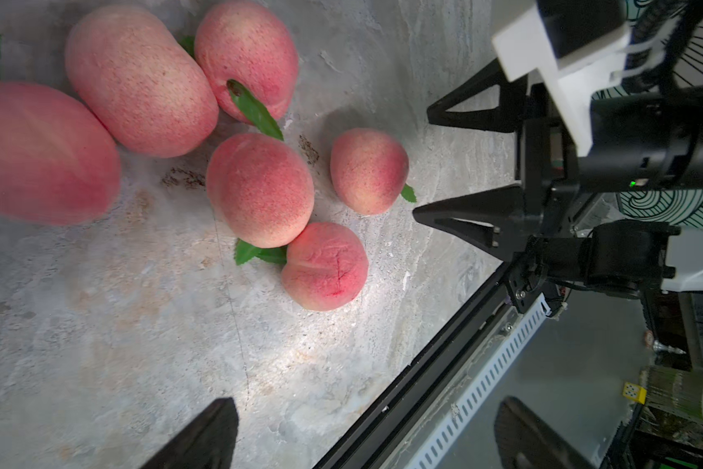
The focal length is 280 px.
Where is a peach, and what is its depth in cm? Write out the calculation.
Position in the image: (136, 76)
Endpoints: (98, 117), (181, 47)
Apparent span = sqrt((181 - 98)^2 + (117 - 47)^2) = 109 px
Actual span: about 6.4 cm
Distance from the camera = focal length * actual span / apparent span = 280 * 6.4 / 109 = 16.4 cm
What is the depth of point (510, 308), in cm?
42.5
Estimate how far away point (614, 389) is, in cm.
59.8
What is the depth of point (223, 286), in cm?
24.8
